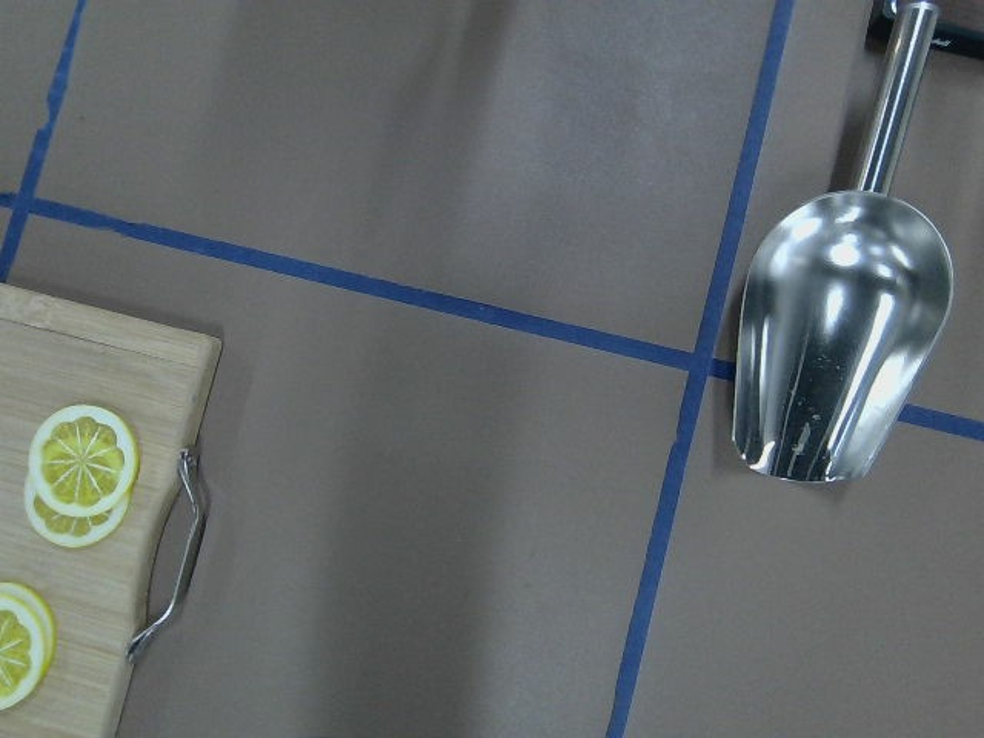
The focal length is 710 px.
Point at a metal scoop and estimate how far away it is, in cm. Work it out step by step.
Pixel: (831, 348)
Edges: (794, 211), (952, 292)
Apparent size = sqrt((952 - 794)^2 + (292 - 211)^2) = 178 px
Physical size: about 8.3 cm
Distance from the camera = focal length * physical size / apparent size = 710 * 8.3 / 178 = 33.1 cm
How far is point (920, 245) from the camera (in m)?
0.334
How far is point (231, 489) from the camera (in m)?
0.392
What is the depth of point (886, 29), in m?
0.387
